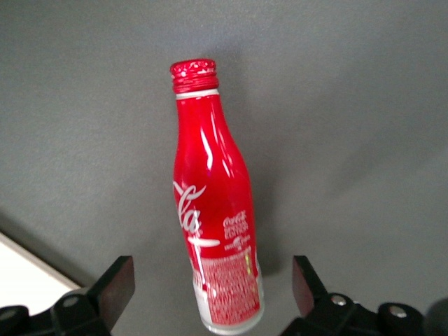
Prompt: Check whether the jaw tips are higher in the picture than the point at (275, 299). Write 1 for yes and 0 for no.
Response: 1.

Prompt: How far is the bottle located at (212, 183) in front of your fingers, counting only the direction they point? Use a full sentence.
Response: Projected onto the approach axis, the distance from the fingertips to the bottle located at (212, 183) comes to 1 cm.

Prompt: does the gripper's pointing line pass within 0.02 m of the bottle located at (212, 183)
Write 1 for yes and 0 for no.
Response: 0

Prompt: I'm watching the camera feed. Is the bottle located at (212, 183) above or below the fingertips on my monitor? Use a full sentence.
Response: In the 2D image, the bottle located at (212, 183) is above the fingertips.

